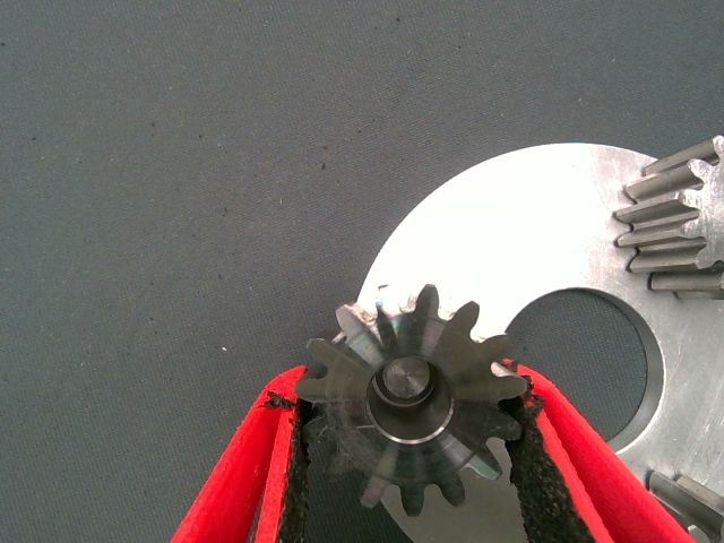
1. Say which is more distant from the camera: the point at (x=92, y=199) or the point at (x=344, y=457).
The point at (x=92, y=199).
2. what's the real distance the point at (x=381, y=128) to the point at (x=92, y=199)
9.1cm.
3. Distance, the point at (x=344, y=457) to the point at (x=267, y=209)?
8.0cm.
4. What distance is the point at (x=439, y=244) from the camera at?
12.6cm.
